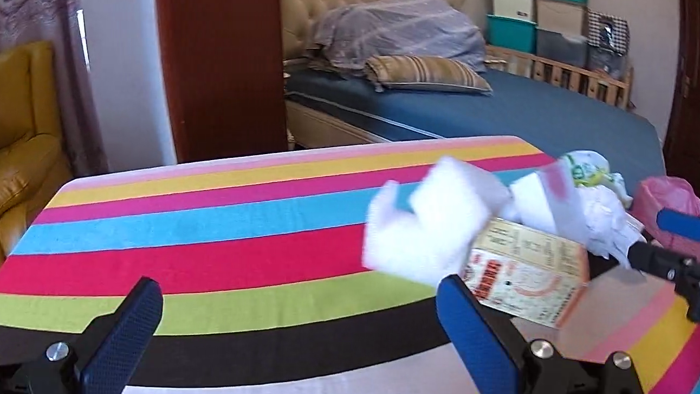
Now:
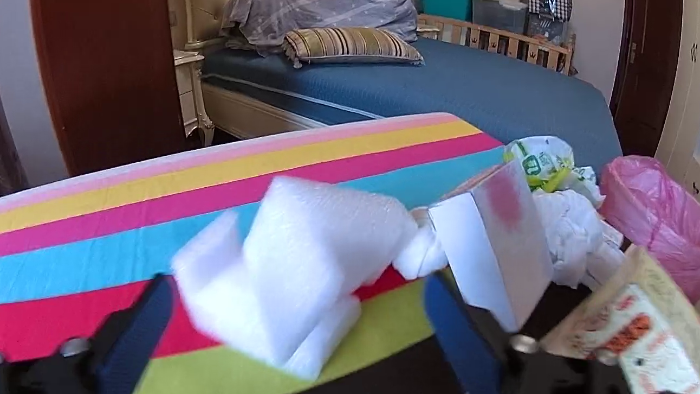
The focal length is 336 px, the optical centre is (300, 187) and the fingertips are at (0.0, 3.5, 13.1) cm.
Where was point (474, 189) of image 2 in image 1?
[542, 172]
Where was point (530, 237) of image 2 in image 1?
[573, 210]
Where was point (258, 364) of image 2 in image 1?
[403, 280]
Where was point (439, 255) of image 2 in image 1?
[517, 217]
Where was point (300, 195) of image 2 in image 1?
[460, 166]
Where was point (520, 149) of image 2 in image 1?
[569, 160]
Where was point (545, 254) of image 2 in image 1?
[583, 224]
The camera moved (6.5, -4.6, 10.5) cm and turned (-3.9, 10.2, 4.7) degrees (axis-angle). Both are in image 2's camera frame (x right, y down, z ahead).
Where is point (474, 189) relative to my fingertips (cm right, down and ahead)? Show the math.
Match in image 1: (542, 172)
Lens distortion: too large to triangulate
Depth by eye ≈ 15.5 cm
Right of the camera ≈ 8.9 cm
Down from the camera ≈ 0.1 cm
From the fingertips = (right, down, depth) − fingertips = (8.9, 0.1, 15.5) − (0.0, 3.5, 13.1) = (8.9, -3.4, 2.4) cm
Between the fingers? no
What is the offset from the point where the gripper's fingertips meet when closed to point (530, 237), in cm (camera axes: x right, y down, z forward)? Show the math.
Match in image 1: (573, 210)
Lens distortion: too large to triangulate
Depth by eye ≈ 16.6 cm
Right of the camera ≈ 13.9 cm
Down from the camera ≈ 3.0 cm
From the fingertips = (right, down, depth) − fingertips = (13.9, 3.0, 16.6) − (0.0, 3.5, 13.1) = (13.9, -0.5, 3.5) cm
Between the fingers? no
